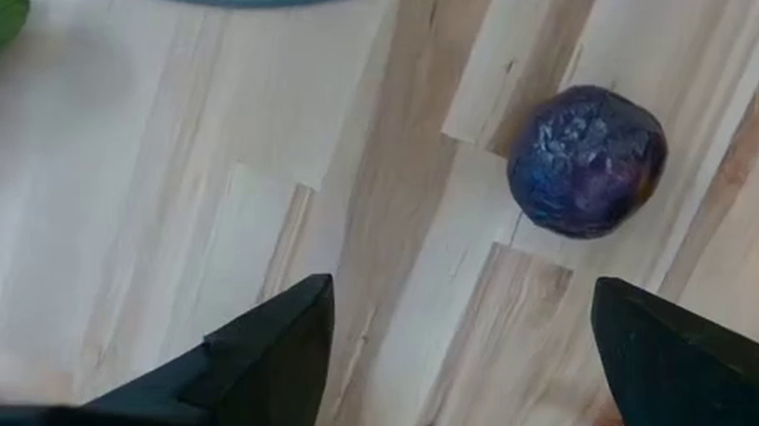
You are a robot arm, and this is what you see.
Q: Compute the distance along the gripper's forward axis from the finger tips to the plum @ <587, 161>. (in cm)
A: 10.6 centimetres
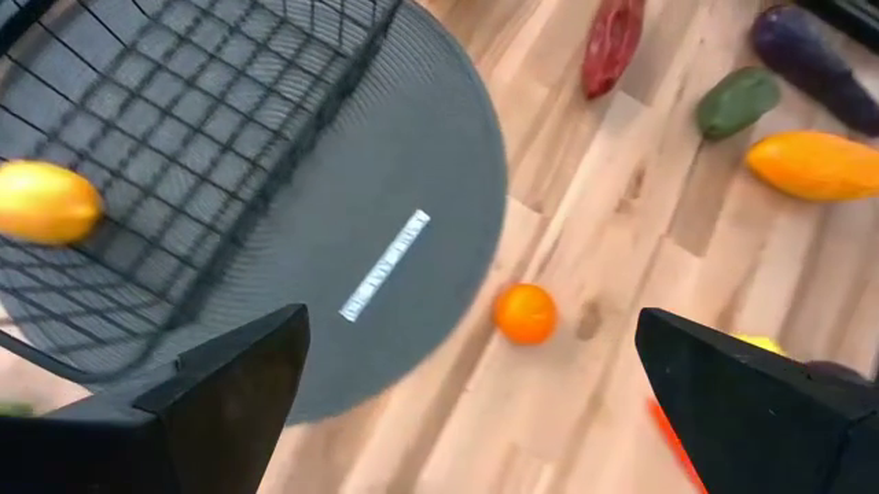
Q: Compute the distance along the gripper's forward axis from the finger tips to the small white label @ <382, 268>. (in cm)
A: 20.9 centimetres
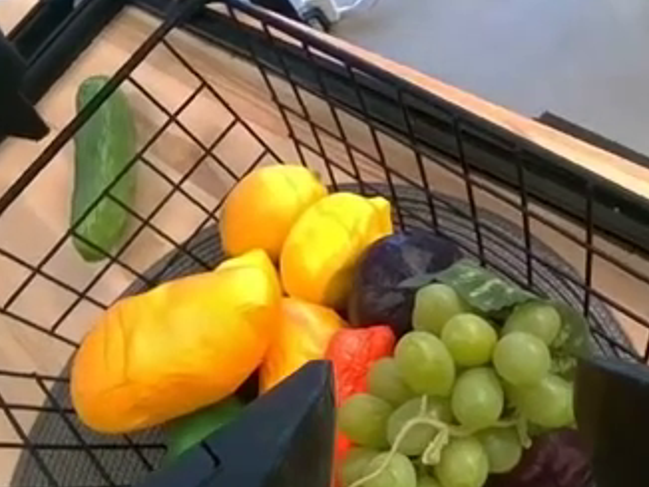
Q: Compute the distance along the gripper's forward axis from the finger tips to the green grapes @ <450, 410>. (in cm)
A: 9.3 centimetres
